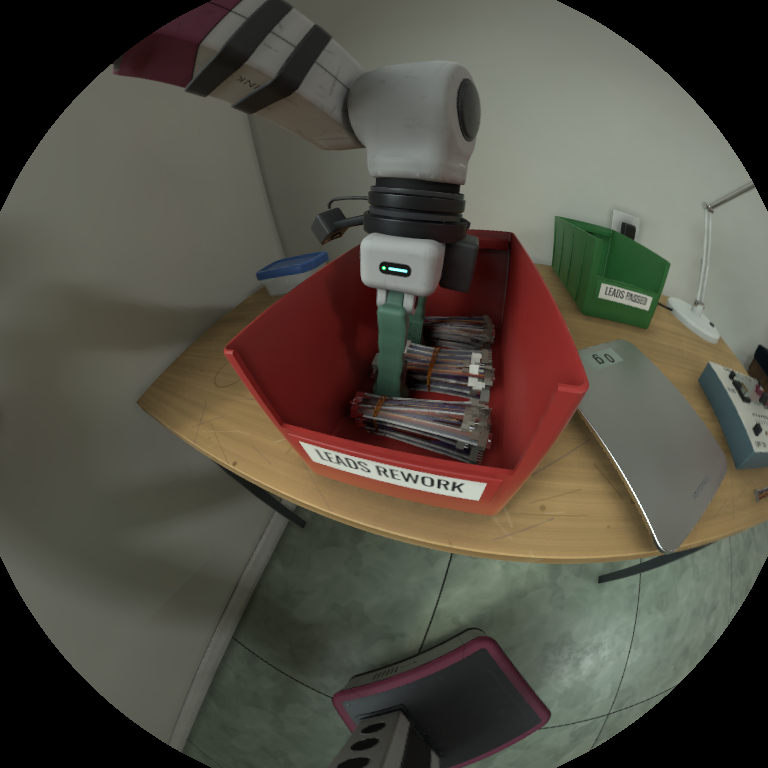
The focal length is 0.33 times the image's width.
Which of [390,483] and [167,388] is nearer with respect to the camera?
[390,483]

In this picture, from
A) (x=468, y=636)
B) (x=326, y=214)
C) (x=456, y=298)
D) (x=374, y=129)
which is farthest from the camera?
(x=468, y=636)

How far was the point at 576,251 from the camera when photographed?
0.947 ft

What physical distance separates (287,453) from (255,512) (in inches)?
27.88

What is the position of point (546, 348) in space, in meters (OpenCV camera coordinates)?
(0.074, -0.016, 0.099)

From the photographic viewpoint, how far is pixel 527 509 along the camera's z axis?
14.1 centimetres

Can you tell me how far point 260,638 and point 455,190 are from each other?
3.879 ft

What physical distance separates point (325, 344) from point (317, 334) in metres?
0.013

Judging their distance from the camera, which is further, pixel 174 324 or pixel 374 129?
pixel 174 324

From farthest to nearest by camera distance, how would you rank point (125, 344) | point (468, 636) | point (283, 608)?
point (283, 608) → point (468, 636) → point (125, 344)

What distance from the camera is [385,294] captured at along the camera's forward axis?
0.152 metres

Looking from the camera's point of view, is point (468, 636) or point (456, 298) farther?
point (468, 636)

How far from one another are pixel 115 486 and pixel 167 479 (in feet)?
0.468

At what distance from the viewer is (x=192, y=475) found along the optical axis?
0.485 m

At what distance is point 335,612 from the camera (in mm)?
584

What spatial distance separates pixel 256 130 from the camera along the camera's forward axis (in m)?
0.396

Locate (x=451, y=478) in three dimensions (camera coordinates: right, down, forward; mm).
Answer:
(32, 45, 111)

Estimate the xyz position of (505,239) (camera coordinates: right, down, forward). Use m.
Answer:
(0.125, -0.149, 0.212)

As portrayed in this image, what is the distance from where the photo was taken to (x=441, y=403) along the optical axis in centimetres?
18.8

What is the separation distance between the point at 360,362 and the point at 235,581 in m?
0.914

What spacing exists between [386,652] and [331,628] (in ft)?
0.643

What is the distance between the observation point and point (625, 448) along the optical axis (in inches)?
5.16

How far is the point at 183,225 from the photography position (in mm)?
363
